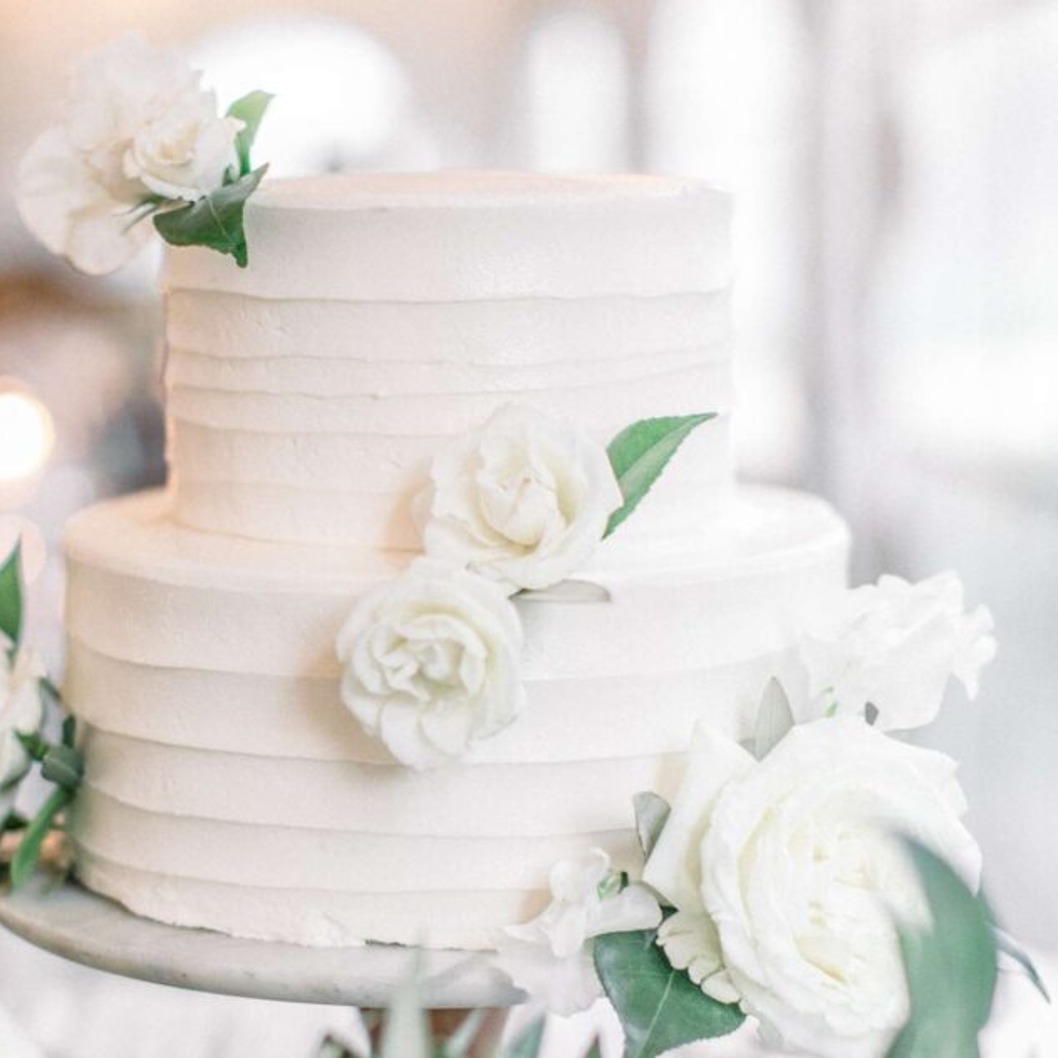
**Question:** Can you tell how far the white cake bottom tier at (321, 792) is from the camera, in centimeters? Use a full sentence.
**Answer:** From the viewpoint of this photo, the white cake bottom tier at (321, 792) is 84.0 centimeters away.

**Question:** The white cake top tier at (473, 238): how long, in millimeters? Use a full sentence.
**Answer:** End to end, the white cake top tier at (473, 238) spans about 156 millimeters.

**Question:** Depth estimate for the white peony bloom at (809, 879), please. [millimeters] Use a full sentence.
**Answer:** The z-distance from the camera to the white peony bloom at (809, 879) is 769 millimeters.

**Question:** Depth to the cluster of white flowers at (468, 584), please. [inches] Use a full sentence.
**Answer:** From the viewpoint of this photo, the cluster of white flowers at (468, 584) is 31.2 inches away.

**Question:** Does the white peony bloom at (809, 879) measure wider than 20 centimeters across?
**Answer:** no

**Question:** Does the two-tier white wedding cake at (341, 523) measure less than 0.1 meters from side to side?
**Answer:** no

